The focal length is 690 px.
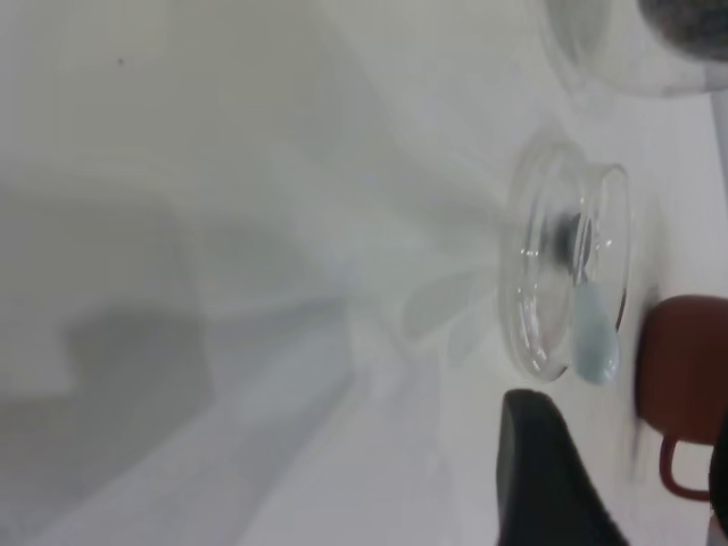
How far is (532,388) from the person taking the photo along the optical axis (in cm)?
26.2

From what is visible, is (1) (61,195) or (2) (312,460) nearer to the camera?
(1) (61,195)

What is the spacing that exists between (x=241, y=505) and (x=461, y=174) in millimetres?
109

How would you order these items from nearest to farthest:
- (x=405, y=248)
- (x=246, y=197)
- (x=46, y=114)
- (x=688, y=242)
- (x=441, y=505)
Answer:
(x=46, y=114)
(x=246, y=197)
(x=405, y=248)
(x=441, y=505)
(x=688, y=242)

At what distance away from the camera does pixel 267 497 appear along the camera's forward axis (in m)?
0.136

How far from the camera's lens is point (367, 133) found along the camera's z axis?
15.4 cm

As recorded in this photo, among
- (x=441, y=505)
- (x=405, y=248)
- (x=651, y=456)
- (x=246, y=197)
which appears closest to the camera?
(x=246, y=197)

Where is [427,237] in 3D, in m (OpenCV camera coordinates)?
(0.014, -0.012, 0.182)

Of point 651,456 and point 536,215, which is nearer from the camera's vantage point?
point 536,215

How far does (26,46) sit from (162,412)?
0.057 metres

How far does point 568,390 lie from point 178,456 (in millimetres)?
221

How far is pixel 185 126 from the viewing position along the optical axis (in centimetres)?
11.1

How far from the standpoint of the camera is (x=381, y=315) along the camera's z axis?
16.6 cm

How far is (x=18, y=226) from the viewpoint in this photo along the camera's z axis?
0.293 ft

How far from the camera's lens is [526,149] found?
9.24 inches

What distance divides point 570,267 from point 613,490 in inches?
6.73

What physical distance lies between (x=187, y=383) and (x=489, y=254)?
0.406ft

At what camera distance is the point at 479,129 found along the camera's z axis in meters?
0.202

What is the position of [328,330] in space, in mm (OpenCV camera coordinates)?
(-9, 10, 148)

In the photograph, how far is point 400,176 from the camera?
16.8 cm

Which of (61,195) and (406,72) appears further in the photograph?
(406,72)

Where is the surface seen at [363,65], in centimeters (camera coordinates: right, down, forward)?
(-0.2, -4.6, 15.0)

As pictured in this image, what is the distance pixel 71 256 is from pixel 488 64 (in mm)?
144
